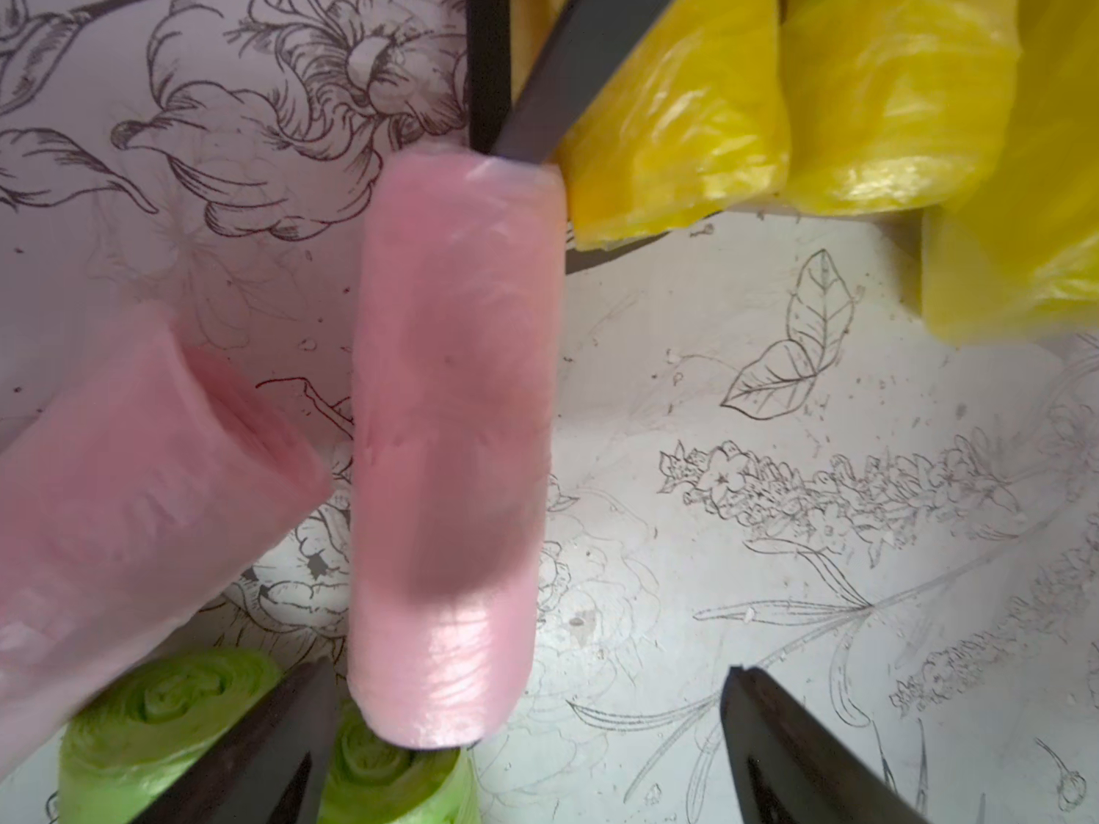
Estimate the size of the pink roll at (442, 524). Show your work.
True size: about 13.6 cm
Edges: (426, 748), (470, 152)
Apparent size = sqrt((470 - 426)^2 + (748 - 152)^2) = 598 px
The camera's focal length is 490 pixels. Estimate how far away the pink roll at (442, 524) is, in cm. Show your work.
Depth = focal length * true size / apparent size = 490 * 13.6 / 598 = 11.1 cm
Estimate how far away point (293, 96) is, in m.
0.139
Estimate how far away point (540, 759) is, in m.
0.181
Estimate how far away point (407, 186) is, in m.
0.110
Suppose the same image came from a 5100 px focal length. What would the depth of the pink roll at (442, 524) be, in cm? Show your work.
Depth = focal length * true size / apparent size = 5100 * 13.6 / 598 = 116.0 cm
